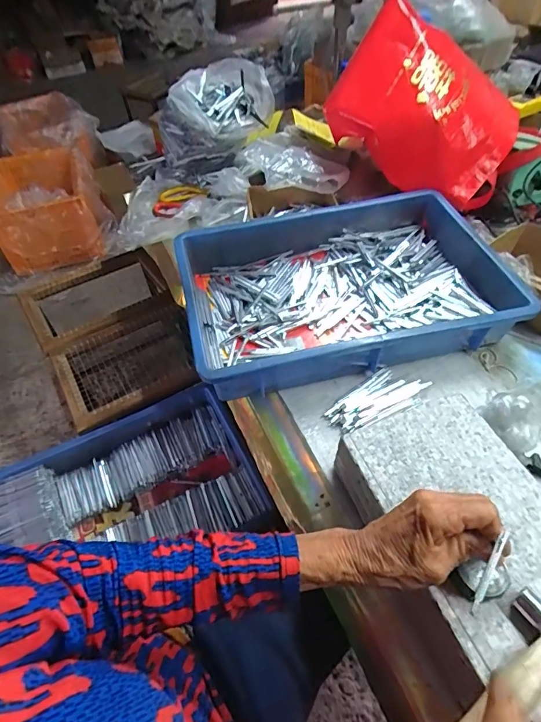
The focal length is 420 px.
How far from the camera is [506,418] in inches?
17.55

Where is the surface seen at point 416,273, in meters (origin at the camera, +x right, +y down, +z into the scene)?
(0.226, -0.136, 0.649)

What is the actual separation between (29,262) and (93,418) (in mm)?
1282

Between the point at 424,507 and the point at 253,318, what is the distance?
379mm

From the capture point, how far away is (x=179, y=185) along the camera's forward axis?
0.951 m

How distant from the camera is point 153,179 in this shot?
37.55 inches

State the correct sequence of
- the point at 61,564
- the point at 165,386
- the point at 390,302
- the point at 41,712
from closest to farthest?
the point at 41,712 → the point at 61,564 → the point at 390,302 → the point at 165,386

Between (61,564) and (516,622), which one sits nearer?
(61,564)

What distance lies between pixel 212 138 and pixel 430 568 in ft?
2.791

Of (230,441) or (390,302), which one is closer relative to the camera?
(390,302)

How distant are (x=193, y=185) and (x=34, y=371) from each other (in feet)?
2.827

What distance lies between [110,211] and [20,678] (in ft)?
5.847

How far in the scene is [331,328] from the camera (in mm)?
609

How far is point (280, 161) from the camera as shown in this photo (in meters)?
0.725

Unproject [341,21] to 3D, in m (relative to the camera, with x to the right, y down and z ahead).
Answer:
(0.232, -1.111, 1.372)

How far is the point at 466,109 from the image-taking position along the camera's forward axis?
66.1 centimetres

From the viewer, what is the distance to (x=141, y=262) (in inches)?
45.44

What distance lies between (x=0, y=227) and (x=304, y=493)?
1756mm

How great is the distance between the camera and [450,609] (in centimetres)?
31.8

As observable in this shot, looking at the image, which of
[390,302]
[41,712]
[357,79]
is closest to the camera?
[41,712]

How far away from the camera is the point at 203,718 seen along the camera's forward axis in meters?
0.324

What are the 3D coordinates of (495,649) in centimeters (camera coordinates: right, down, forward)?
(16.3, 20.9, 30.3)
